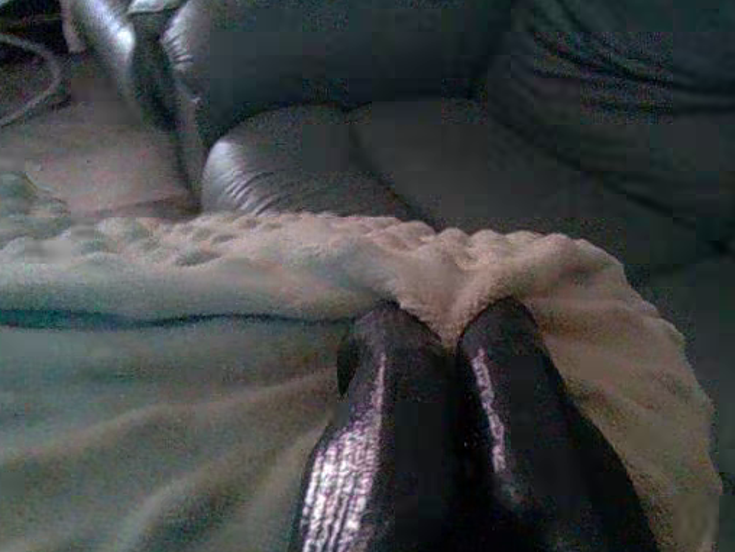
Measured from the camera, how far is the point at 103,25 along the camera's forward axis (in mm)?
1356

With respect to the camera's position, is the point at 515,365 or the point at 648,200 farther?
the point at 648,200

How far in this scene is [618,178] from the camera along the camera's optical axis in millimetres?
840

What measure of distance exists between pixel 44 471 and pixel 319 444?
43 millimetres

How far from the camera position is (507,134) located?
0.935 metres

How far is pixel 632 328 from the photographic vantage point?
0.120 metres

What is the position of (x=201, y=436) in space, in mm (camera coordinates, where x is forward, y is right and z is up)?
(92, -26, -25)

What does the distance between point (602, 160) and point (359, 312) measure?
33.04 inches

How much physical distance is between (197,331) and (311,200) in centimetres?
66.8

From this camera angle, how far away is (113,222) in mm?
164

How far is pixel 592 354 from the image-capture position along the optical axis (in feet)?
0.362

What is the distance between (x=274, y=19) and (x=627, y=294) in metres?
0.896

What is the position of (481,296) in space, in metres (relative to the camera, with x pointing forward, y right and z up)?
(0.095, 0.019, -0.003)

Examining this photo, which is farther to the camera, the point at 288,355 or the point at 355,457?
the point at 288,355

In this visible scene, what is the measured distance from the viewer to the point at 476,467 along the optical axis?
2.52 inches

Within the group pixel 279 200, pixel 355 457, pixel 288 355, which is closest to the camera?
pixel 355 457

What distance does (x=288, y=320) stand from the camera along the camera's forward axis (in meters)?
0.109

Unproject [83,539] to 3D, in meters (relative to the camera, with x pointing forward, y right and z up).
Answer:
(0.078, -0.037, -0.034)

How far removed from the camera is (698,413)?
0.365 ft

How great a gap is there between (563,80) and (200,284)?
88.0cm

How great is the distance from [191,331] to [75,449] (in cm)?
2.9

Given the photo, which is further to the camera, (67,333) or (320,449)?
(67,333)

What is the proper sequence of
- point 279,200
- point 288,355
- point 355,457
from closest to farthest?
point 355,457
point 288,355
point 279,200
